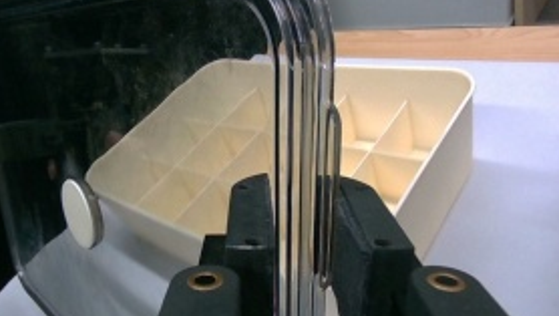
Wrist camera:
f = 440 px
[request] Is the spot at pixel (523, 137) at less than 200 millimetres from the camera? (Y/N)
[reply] N
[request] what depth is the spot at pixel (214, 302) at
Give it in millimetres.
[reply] 67 millimetres
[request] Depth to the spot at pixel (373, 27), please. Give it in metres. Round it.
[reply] 1.73 metres
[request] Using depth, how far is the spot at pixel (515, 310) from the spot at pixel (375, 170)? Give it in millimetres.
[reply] 130 millimetres
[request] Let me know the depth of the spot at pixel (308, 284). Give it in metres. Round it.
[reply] 0.09 metres
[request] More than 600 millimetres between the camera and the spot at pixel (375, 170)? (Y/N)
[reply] N
